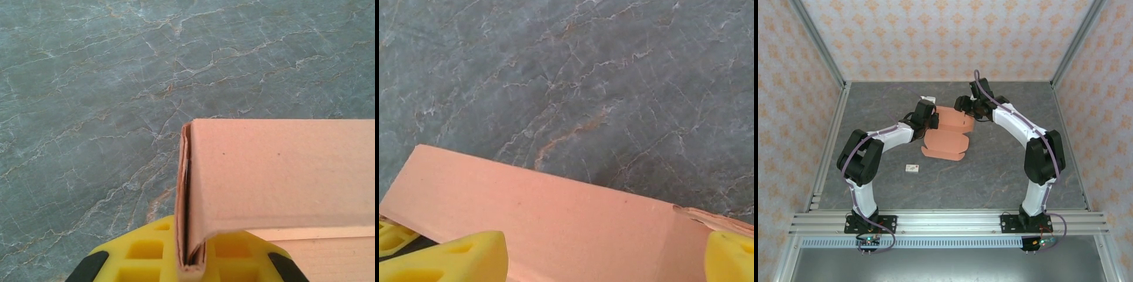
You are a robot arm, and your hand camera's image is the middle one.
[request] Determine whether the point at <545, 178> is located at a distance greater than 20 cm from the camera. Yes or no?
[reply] No.
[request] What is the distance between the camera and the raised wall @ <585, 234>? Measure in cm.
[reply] About 11.0 cm.
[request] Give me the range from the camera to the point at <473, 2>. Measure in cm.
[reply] About 36.9 cm.
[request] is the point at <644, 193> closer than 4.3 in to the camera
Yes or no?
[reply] No.
